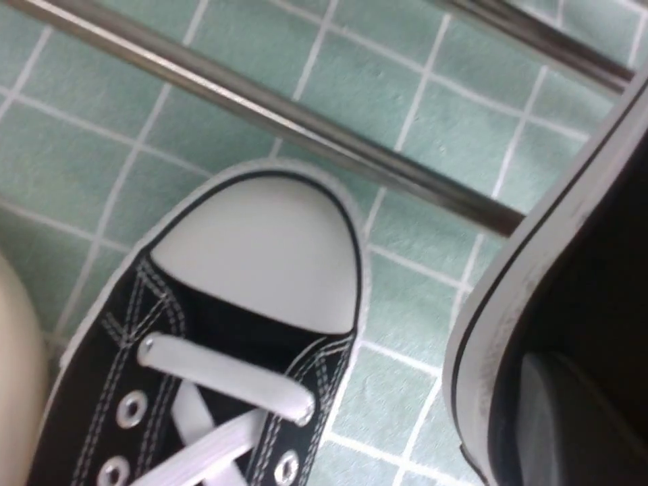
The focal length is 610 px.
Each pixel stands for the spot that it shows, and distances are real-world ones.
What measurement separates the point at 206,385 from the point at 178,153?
4.20 inches

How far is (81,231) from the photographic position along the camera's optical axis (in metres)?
0.24

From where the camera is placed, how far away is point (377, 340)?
25.5cm

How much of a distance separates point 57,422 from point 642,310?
17.1 cm

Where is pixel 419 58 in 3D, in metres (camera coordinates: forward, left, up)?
(0.271, -0.042, 0.082)

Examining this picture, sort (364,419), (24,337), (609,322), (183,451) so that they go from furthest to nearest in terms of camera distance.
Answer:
1. (364,419)
2. (24,337)
3. (183,451)
4. (609,322)

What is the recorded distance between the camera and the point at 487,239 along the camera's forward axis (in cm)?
26.9

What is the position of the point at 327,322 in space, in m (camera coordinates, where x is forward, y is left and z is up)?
(0.200, -0.001, -0.026)

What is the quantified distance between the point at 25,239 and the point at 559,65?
23.3cm

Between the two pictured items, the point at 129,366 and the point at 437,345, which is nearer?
the point at 129,366

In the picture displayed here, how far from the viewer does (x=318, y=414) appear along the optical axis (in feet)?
0.65

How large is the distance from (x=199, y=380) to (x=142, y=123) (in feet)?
0.38

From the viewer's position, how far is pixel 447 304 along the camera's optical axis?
26.3 cm

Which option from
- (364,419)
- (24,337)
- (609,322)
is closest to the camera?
(609,322)

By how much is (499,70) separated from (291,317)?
0.522 feet

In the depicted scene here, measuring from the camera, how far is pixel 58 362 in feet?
0.75

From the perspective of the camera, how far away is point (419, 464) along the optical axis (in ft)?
0.83

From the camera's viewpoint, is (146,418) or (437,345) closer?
(146,418)

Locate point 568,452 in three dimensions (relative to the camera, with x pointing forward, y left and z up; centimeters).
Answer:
(8.2, -3.3, -2.8)

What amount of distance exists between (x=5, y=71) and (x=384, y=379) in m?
0.19

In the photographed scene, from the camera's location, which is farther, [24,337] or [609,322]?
[24,337]

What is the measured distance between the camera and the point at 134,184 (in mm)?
244

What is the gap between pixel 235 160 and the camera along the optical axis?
0.828ft
